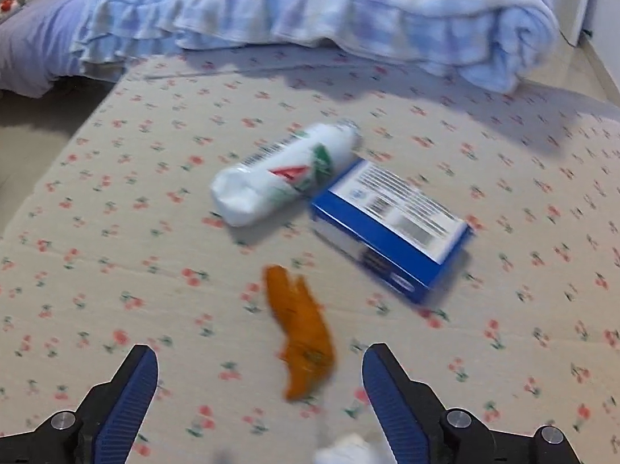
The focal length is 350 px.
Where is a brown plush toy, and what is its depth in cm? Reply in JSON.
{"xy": [308, 352], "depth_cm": 17.4}
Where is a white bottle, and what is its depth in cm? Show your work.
Pixel: (247, 191)
Endpoints: (273, 144), (302, 195)
Apparent span = sqrt((302 - 273)**2 + (195 - 144)**2) = 59 px
Physical span ~ 3.9 cm
Distance = focal length * physical span / apparent span = 350 * 3.9 / 59 = 23.1 cm
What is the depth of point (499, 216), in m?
0.21
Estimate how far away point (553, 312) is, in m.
0.17
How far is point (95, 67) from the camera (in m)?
0.50
